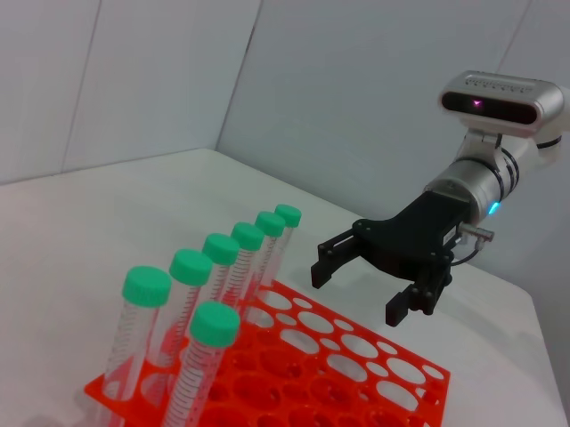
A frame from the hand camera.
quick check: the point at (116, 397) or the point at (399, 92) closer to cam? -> The point at (116, 397).
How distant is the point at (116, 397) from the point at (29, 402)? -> 3.2 inches.
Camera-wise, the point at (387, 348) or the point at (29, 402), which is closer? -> The point at (29, 402).
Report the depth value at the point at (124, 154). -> 28.2 inches.
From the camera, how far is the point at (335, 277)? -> 24.9 inches.
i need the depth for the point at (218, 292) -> 12.7 inches.
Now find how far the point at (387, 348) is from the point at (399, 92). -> 21.3 inches.
